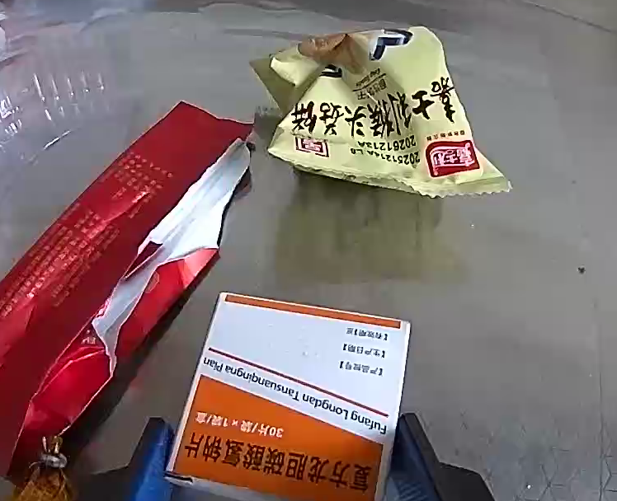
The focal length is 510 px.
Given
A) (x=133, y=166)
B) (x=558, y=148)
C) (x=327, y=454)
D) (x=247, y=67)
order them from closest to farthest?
1. (x=327, y=454)
2. (x=133, y=166)
3. (x=558, y=148)
4. (x=247, y=67)

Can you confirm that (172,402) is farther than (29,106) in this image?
No

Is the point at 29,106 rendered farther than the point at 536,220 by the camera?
Yes

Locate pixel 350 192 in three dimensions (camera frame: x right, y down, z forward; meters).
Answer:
(0.015, -0.020, 0.175)

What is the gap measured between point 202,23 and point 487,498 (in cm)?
25.4

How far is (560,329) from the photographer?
144 millimetres

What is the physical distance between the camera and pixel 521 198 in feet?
0.580

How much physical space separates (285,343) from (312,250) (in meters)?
0.046

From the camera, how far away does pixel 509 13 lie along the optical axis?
0.904ft

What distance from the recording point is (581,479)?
4.55 inches

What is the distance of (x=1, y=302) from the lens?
133mm

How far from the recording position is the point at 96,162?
7.21 inches

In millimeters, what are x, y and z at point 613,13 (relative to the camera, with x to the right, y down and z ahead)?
(208, -167, 275)

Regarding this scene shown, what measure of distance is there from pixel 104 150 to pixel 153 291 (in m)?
0.081

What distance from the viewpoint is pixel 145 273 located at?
0.136m

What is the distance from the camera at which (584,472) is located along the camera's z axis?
0.117 metres

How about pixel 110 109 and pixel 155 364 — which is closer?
pixel 155 364

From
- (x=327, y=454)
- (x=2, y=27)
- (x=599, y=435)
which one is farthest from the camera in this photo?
(x=2, y=27)

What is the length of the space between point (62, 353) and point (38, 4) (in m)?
0.288

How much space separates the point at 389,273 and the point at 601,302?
7.5 centimetres

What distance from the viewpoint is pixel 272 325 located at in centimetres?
12.2

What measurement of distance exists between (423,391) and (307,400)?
0.039m

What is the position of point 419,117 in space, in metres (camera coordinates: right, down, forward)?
(0.035, -0.042, 0.153)
